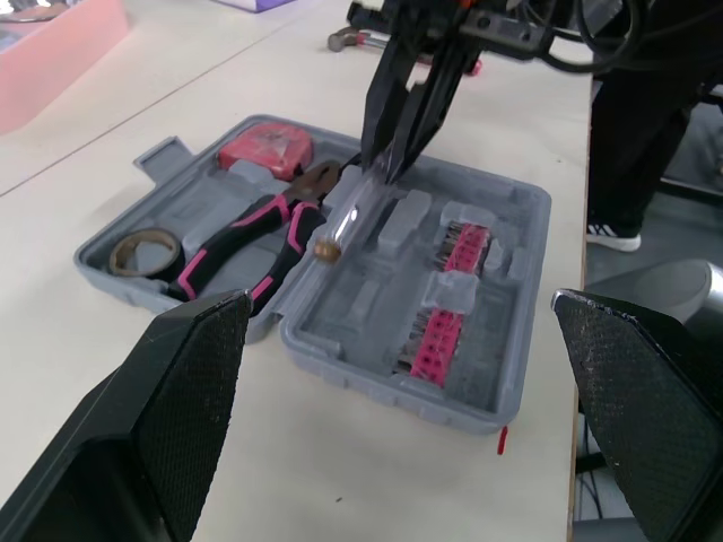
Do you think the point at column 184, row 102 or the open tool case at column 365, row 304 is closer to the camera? the open tool case at column 365, row 304
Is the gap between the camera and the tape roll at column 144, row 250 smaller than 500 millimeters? yes
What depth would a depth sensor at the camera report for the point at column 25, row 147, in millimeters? 348 millimeters
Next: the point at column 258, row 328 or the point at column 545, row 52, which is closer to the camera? the point at column 545, row 52
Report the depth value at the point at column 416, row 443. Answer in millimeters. 203 millimeters
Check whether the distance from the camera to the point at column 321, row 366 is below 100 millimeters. no
